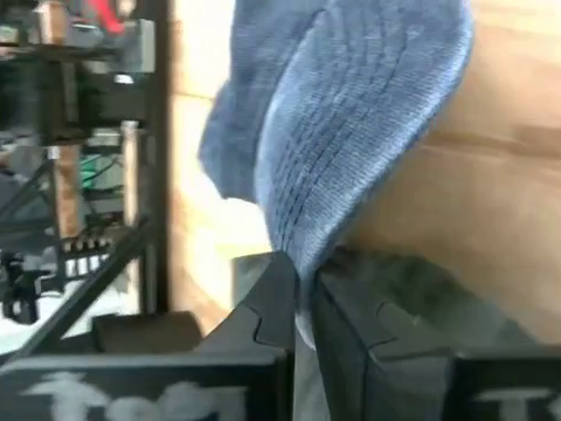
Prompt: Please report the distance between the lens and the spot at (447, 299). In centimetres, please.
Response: 15.1 cm

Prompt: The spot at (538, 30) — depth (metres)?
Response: 0.131 m

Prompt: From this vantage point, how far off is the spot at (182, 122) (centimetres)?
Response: 38.7 cm

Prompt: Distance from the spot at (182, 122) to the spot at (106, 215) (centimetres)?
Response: 125.8 cm

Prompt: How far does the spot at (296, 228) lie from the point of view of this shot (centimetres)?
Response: 10.8 cm

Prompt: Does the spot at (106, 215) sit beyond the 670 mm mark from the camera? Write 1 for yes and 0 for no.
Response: 1

